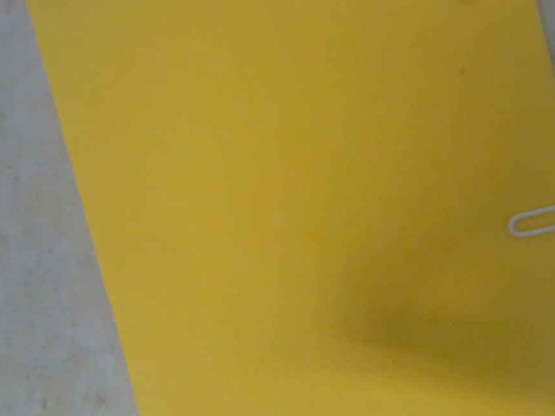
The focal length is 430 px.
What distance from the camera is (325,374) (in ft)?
0.421

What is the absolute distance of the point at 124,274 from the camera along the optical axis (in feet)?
0.496

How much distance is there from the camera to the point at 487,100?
0.111m

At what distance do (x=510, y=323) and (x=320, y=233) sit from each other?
0.195 feet

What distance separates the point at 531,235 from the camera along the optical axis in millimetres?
107

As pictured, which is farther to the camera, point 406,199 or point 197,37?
point 197,37

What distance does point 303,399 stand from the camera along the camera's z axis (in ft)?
0.429

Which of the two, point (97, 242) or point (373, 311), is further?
point (97, 242)

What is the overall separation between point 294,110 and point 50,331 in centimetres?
10.8

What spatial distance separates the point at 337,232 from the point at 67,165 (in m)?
0.091

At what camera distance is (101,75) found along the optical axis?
0.152 metres

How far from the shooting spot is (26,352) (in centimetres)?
16.5

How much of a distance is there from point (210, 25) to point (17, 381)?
0.424 feet

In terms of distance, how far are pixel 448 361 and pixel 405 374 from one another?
13 millimetres

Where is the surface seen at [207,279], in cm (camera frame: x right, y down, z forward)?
(-2.0, 2.1, 14.1)

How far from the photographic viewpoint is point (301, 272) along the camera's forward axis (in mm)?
130

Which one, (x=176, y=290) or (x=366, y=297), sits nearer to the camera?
(x=366, y=297)

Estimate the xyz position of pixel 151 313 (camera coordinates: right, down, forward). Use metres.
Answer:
(-0.038, 0.032, 0.148)

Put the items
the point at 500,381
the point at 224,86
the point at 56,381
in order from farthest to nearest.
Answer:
the point at 56,381 → the point at 224,86 → the point at 500,381

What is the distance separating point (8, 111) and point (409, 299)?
14.3 centimetres

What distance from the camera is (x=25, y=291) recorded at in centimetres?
16.5

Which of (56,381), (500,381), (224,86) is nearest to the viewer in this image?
(500,381)

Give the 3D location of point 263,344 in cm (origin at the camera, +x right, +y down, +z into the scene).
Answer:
(-0.3, 4.0, 13.5)
